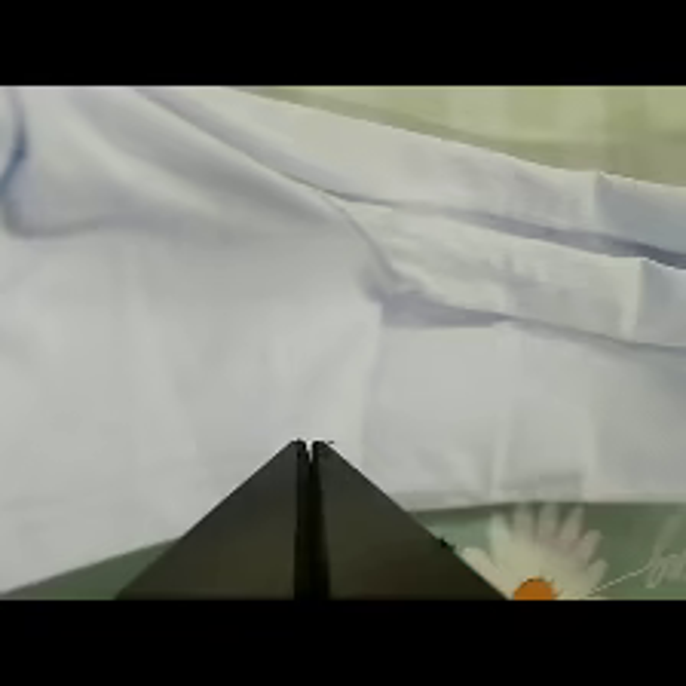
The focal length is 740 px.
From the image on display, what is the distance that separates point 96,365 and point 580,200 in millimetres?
280

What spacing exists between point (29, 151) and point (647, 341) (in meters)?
0.348

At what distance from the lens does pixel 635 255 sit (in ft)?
1.414

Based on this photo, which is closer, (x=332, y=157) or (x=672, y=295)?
(x=332, y=157)

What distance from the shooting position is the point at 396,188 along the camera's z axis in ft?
1.116

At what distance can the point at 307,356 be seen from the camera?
314 millimetres

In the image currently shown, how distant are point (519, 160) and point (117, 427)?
0.807 ft

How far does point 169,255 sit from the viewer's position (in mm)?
282

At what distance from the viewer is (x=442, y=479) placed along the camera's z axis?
1.149ft

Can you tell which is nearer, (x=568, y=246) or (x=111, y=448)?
(x=111, y=448)

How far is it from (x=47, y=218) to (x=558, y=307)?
265 millimetres

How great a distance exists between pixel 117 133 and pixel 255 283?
7.7 centimetres

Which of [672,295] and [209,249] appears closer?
[209,249]

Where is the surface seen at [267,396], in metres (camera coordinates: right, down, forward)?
(-0.021, 0.017, 0.303)

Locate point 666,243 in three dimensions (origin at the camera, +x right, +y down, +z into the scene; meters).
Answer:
(0.210, -0.068, 0.445)

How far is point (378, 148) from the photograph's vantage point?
33.4 centimetres

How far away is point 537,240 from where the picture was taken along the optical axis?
0.389 metres

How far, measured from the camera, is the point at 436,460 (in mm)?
349

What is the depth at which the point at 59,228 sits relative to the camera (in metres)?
0.261

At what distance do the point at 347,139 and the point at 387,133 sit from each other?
2.3 cm

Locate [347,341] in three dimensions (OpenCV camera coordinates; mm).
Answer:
(12, -6, 325)
